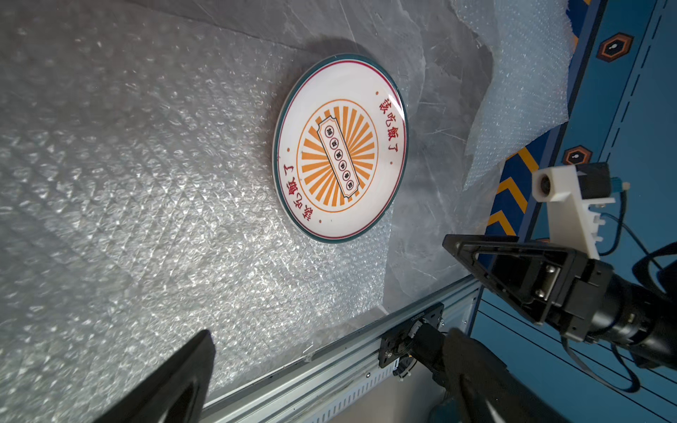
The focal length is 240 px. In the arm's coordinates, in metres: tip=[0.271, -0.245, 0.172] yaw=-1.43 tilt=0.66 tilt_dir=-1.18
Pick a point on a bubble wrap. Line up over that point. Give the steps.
Bubble wrap: pixel (146, 183)
Spot straight below the gripper: (228, 223)
Error right in the picture ≈ -0.051 m
Error up in the picture ≈ 0.041 m
Picture right, in the arm's axes = (cos(yaw), sin(yaw)) = (cos(-1.43), sin(-1.43)) = (0.140, -0.990)
Picture up, in the arm's axes = (-sin(yaw), cos(yaw)) = (0.990, 0.140)
Move = error right · picture right + error up · picture up = -0.051 · (0.140, -0.990) + 0.041 · (0.990, 0.140) = (0.033, 0.056) m
Goal = tip + move = (0.271, -0.245) + (0.033, 0.056) = (0.304, -0.189) m
Length of the move = √(0.033² + 0.056²) = 0.065 m
Lined up before moving (within 0.02 m)? 0.065 ≥ 0.02, so no
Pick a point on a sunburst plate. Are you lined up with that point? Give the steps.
Sunburst plate: pixel (341, 146)
Spot straight below the gripper: (228, 223)
Error right in the picture ≈ 0.124 m
Error up in the picture ≈ 0.056 m
Picture right, in the arm's axes = (cos(yaw), sin(yaw)) = (cos(-1.43), sin(-1.43)) = (0.140, -0.990)
Picture up, in the arm's axes = (-sin(yaw), cos(yaw)) = (0.990, 0.140)
Move = error right · picture right + error up · picture up = 0.124 · (0.140, -0.990) + 0.056 · (0.990, 0.140) = (0.073, -0.115) m
Goal = tip + move = (0.271, -0.245) + (0.073, -0.115) = (0.344, -0.360) m
Length of the move = √(0.073² + (-0.115)²) = 0.136 m
Lined up (within 0.02 m)? 0.136 ≥ 0.02, so no
